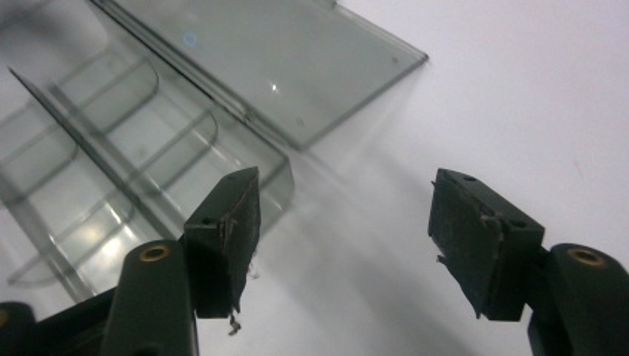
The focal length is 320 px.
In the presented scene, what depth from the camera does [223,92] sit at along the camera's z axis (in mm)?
208

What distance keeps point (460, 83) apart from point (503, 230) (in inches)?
6.37

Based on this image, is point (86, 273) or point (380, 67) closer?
point (86, 273)

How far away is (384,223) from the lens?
17.0 cm

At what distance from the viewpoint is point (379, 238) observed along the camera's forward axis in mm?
167

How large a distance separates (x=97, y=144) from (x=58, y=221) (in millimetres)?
49

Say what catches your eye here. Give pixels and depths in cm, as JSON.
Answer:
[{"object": "lid", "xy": [297, 51], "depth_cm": 22.0}, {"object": "tray", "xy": [112, 149], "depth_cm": 19.4}]

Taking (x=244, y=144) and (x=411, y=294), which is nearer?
(x=411, y=294)

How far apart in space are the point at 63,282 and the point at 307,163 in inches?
5.52

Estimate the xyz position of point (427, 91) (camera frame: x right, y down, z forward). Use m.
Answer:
(0.072, -0.054, 0.202)

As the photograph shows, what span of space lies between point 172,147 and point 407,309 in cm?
15.7

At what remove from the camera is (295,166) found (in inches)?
7.28

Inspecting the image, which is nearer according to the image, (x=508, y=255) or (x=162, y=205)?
(x=508, y=255)

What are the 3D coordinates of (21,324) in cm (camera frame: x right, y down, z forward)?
(-4.8, 2.4, 5.3)

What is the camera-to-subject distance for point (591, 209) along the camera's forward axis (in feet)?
0.552

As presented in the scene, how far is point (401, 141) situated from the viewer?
189mm

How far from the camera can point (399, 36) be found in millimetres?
222

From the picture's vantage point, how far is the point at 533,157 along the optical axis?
0.181 metres
